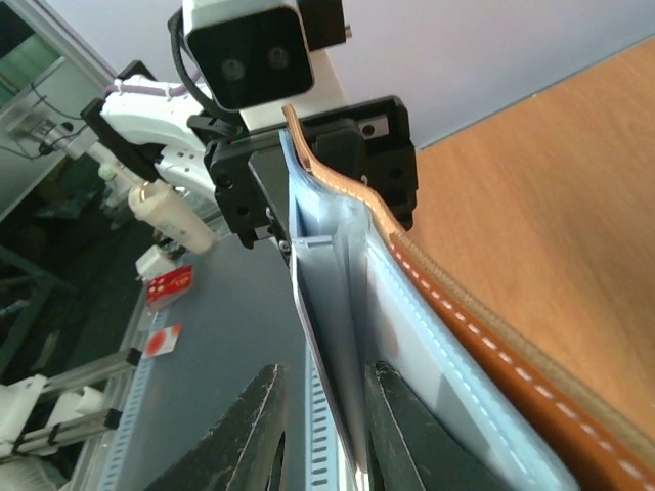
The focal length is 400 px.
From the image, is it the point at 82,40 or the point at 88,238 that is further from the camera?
the point at 88,238

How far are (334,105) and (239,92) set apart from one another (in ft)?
0.165

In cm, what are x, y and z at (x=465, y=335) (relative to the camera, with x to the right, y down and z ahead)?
(2.3, 1.5, 6.5)

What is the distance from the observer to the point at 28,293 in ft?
10.772

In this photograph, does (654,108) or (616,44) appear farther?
(616,44)

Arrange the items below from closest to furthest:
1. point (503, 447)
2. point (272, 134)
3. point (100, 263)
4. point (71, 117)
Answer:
point (503, 447) < point (272, 134) < point (71, 117) < point (100, 263)

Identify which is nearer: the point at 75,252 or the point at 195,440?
the point at 195,440

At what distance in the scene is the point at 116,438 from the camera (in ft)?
2.125

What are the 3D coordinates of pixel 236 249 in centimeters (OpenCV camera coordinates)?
(-17.3, 1.3, 79.5)

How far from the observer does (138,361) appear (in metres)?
0.744

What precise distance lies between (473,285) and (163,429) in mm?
495

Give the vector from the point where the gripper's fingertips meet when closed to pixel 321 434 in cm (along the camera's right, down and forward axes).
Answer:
(-0.4, 18.5, 36.1)

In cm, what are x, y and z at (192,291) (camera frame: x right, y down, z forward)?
(-25.9, 9.5, 79.0)

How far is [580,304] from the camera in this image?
392 mm

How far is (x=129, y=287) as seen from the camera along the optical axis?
287.7 centimetres

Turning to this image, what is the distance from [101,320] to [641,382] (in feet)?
10.230

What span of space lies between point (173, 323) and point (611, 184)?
2.353 ft

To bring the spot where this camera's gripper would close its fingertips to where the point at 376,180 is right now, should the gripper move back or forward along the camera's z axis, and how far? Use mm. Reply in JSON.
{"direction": "forward", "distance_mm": 110}

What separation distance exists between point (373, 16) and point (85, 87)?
560 millimetres

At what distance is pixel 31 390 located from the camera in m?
0.824

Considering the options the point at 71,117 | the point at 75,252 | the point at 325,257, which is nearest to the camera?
the point at 325,257

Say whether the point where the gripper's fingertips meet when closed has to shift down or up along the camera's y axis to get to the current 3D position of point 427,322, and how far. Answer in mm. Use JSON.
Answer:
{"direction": "up", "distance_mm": 20}

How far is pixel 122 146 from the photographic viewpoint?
0.462m

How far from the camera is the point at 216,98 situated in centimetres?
16.4

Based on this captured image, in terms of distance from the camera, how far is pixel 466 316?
0.065 meters

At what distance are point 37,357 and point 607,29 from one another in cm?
379.3

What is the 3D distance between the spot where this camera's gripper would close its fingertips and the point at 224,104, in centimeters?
12.3
